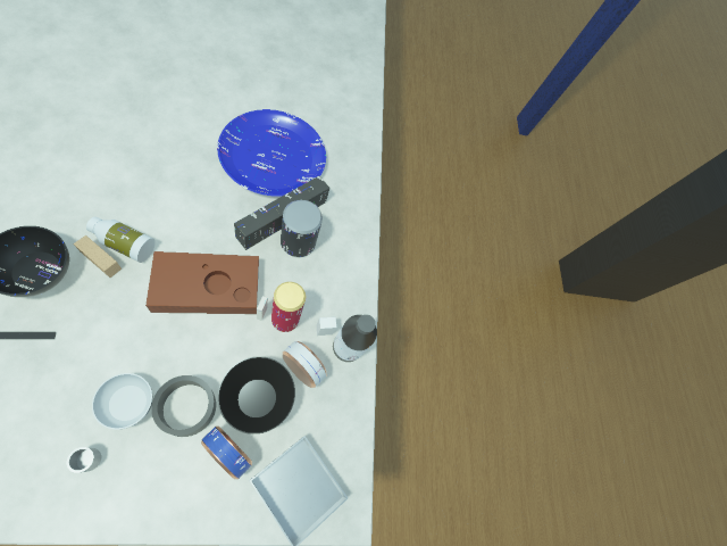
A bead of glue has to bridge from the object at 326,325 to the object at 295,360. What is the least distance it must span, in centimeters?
~4.6 centimetres
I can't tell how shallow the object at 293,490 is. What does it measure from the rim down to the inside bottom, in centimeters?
~3.4 centimetres
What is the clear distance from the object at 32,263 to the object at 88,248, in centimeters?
~1.1 centimetres
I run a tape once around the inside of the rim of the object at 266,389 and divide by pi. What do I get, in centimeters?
~12.1 centimetres
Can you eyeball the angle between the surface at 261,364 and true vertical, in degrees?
~27 deg
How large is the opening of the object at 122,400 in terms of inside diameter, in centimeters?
~8.2 centimetres
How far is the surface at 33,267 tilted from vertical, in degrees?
~90 deg
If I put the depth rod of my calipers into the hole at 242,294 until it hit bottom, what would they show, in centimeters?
~0.6 centimetres
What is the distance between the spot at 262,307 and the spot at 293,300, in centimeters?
~8.8 centimetres
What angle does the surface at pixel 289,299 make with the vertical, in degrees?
~90 deg
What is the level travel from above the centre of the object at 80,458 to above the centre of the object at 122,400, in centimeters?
~9.4 centimetres
